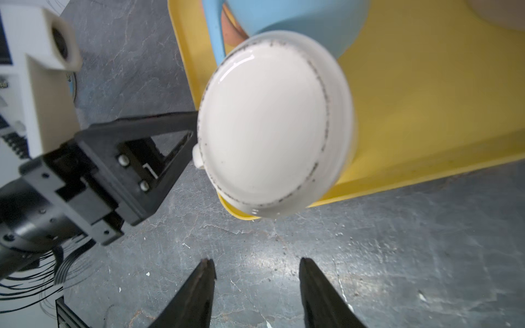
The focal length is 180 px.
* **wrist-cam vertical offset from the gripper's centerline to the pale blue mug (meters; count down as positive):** -0.11
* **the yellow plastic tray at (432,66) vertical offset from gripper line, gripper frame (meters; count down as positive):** -0.09
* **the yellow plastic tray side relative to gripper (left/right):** right
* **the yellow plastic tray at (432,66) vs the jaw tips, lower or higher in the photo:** higher
